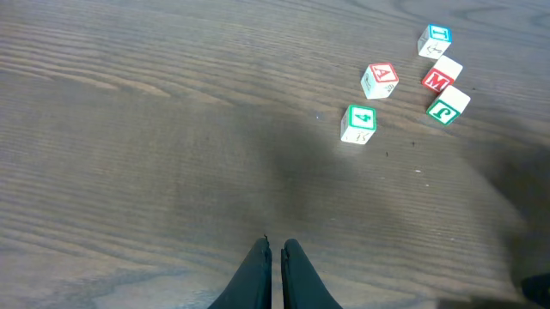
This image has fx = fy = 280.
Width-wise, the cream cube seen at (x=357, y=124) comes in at 0.037 m.
